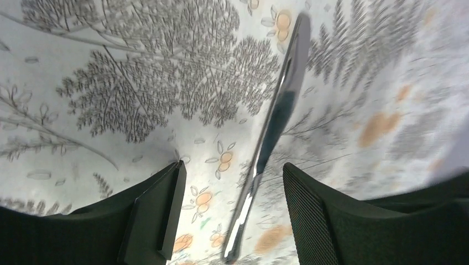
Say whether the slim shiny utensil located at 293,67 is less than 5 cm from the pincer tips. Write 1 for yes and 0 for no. 0
